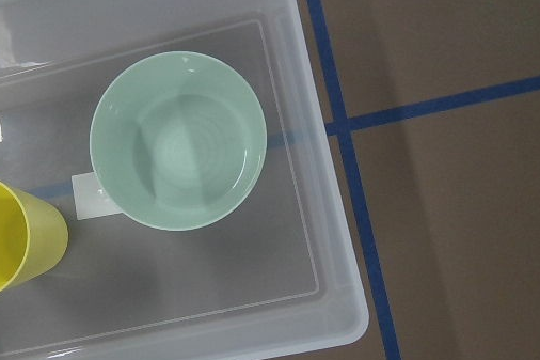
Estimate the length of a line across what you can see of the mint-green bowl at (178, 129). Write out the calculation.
Physical size: about 12.0 cm
Opposite edges: (116, 203), (242, 77)
Apparent size = sqrt((242 - 116)^2 + (203 - 77)^2) = 178 px
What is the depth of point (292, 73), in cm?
31.1
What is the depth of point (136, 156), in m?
0.37
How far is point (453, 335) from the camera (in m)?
0.35
